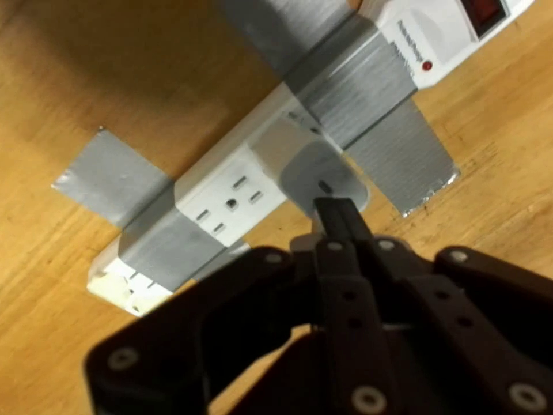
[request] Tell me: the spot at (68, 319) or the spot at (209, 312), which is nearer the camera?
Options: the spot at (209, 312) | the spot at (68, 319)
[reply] the spot at (209, 312)
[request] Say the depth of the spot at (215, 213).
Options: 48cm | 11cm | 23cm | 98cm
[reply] 23cm
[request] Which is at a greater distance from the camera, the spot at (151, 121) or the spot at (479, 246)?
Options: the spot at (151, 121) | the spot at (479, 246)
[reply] the spot at (479, 246)
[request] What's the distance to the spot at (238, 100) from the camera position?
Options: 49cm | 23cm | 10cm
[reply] 23cm
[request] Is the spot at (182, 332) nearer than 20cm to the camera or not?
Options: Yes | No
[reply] Yes
